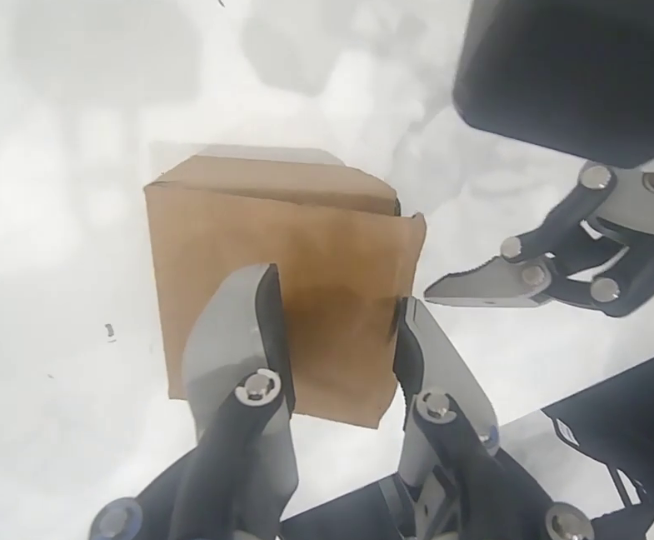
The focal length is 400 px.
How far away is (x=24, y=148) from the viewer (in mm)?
180

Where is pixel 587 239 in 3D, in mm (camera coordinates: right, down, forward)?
(90, -11, 133)

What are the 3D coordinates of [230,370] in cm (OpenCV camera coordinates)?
(-2.4, 2.5, 9.8)

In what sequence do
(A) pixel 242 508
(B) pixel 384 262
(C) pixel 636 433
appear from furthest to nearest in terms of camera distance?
(C) pixel 636 433 > (B) pixel 384 262 > (A) pixel 242 508

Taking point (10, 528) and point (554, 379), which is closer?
point (10, 528)

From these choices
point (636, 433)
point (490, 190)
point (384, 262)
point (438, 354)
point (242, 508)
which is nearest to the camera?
point (242, 508)

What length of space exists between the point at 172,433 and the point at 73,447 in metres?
0.058

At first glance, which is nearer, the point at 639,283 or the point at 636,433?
the point at 639,283

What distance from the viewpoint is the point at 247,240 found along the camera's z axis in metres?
0.136

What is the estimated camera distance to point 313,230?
13.2cm

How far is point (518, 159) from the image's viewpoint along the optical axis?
0.239 meters

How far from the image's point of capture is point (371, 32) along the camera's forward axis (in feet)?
0.641

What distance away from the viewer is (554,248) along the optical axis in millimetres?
136

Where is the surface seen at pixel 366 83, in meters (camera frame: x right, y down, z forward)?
(0.020, -0.091, 0.204)

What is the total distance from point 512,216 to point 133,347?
0.797ft

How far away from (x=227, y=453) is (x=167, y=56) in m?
0.172

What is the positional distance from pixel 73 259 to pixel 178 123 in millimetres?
85

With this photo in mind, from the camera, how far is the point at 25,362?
0.701 feet

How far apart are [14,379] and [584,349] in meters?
0.405

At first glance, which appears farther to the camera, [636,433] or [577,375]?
[636,433]

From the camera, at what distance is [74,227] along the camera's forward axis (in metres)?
0.197

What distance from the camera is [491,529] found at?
6.1 centimetres

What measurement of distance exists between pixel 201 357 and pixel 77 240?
0.455 feet
